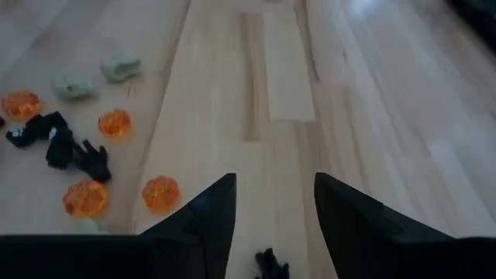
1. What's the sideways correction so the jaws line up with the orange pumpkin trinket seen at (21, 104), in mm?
185 millimeters left to line up with the orange pumpkin trinket seen at (21, 104).
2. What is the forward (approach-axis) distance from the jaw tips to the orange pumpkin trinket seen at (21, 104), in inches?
About 3.7 inches.
